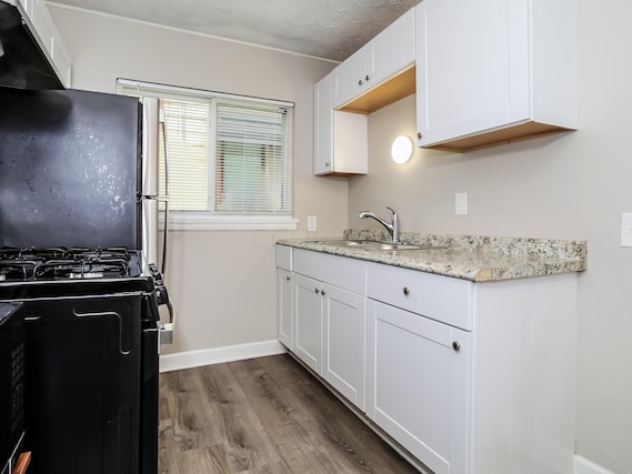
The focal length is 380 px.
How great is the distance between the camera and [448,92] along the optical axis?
1692 mm

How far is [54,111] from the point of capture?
1.68 meters

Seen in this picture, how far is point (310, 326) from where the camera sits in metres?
2.37

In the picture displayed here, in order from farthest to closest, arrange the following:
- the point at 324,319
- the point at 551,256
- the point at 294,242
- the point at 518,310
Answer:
the point at 294,242, the point at 324,319, the point at 551,256, the point at 518,310

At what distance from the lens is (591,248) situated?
1457 mm

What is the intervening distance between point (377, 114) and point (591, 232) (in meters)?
1.67

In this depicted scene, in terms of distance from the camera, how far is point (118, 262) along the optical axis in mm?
1173

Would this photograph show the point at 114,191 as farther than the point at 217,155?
No

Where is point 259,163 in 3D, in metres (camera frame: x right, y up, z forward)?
(-0.43, 0.55, 2.91)

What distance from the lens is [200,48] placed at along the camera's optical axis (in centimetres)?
268

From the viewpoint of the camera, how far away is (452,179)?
2.11 metres

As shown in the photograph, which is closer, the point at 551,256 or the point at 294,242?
the point at 551,256

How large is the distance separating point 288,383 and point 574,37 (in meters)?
2.28

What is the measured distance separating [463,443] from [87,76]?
2.77 m

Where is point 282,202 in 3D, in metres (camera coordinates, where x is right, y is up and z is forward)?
(-0.26, 0.27, 2.99)

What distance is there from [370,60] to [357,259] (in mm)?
1231

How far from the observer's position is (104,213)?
1.74 metres

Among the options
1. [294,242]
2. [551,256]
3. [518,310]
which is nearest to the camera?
[518,310]

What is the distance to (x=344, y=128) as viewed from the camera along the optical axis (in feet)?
9.17

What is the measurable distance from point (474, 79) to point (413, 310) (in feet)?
3.17

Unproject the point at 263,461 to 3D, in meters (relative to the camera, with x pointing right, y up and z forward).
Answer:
(-0.22, -0.97, 1.66)

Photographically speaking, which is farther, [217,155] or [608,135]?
[217,155]

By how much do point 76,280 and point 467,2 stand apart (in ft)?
5.70
